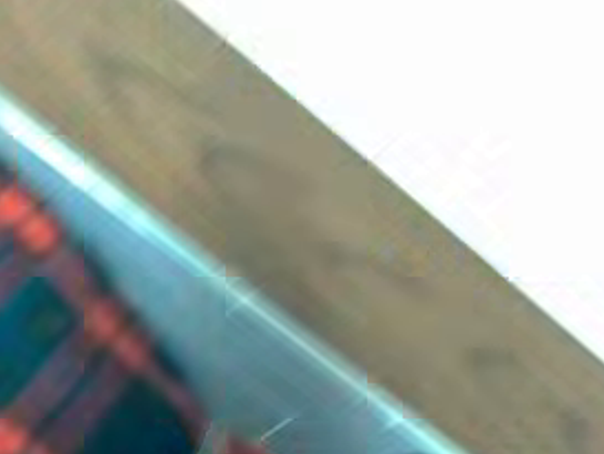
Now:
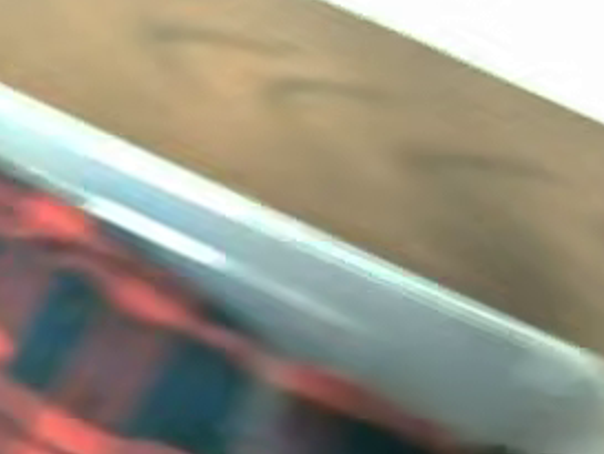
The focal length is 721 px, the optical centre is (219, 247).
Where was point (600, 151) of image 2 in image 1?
[474, 280]
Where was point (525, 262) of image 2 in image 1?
[401, 366]
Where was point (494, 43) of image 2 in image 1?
[410, 161]
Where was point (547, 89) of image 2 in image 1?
[442, 213]
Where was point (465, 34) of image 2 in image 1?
[386, 146]
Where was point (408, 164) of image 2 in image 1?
[316, 252]
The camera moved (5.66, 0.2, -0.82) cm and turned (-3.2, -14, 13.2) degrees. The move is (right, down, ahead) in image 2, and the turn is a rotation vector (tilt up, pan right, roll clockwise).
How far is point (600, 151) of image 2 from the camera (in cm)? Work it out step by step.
Same point in image 1: (474, 280)
Lens distortion: small
With the camera's turn undone = (474, 280) rotated by (3.2, 14, -13.2) degrees = (691, 153)
Shift in x = 691 - 600 = 91 px
Pixels from centre = 691 - 219 = 472 px
Depth = (focal length × move right - pixels from centre × move ahead) / shift = (721 × 5.66 - 472 × (-0.82)) / 91 = (4080.86 - (-387.04)) / 91 = 4467.9 / 91 = 49.1 cm
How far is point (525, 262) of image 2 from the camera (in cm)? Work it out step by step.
Same point in image 1: (401, 366)
Lens distortion: small
With the camera's turn undone = (401, 366) rotated by (3.2, 14, -13.2) degrees = (623, 265)
Shift in x = 623 - 525 = 98 px
Pixels from centre = 623 - 219 = 404 px
Depth = (focal length × move right - pixels from centre × move ahead) / shift = (721 × 5.66 - 404 × (-0.82)) / 98 = (4080.86 - (-331.28)) / 98 = 4412.14 / 98 = 45.0 cm
